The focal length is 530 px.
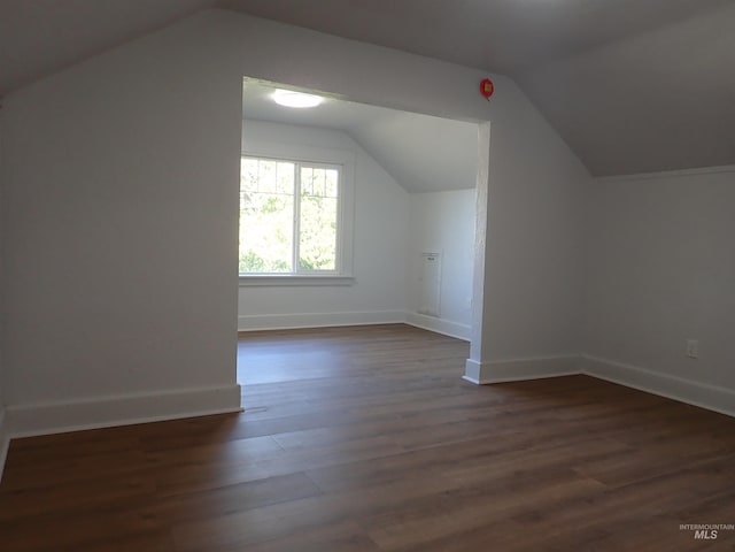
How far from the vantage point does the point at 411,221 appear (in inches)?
276

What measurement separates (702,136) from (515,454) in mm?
2451

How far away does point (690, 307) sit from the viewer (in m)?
3.80

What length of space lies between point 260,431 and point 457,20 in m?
2.59

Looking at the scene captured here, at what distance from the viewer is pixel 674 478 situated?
2.50 m

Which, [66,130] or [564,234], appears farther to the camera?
[564,234]

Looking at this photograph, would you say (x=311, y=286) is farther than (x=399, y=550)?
Yes

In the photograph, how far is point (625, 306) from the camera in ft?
14.0

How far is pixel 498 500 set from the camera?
7.29 ft

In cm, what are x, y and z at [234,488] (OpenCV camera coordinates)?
(-56, 89, 224)

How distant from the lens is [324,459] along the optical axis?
8.45 ft

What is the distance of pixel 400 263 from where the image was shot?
704 cm

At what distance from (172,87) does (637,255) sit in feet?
11.6

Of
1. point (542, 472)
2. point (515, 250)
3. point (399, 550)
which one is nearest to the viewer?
point (399, 550)

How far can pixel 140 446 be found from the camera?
2.62m

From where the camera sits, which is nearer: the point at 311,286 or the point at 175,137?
the point at 175,137

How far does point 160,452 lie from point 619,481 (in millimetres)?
2174

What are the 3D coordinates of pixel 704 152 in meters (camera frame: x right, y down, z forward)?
(2.27, -0.83, 3.58)

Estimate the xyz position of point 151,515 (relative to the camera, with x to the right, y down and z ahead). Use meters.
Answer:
(-0.81, 0.90, 1.99)

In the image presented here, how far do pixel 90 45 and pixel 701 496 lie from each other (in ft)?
11.4

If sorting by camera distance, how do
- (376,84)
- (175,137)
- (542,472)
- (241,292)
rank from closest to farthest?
(542,472), (175,137), (376,84), (241,292)

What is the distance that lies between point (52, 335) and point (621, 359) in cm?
401

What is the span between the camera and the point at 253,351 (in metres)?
4.95
